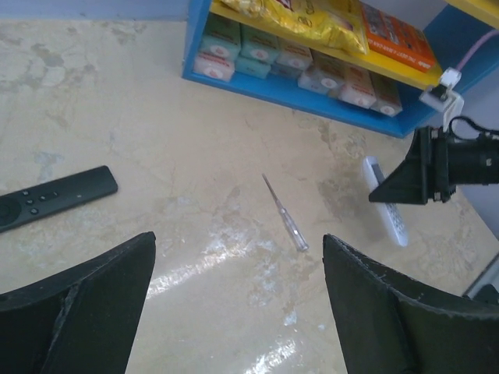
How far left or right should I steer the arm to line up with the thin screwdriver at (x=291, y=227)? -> 0.067 m right
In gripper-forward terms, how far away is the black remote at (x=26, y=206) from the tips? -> About 0.125 m
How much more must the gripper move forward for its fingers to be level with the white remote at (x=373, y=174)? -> About 0.228 m
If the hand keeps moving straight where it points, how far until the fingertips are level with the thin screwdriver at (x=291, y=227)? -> About 0.185 m
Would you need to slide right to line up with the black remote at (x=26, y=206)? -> No
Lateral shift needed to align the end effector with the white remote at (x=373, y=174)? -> 0.183 m right
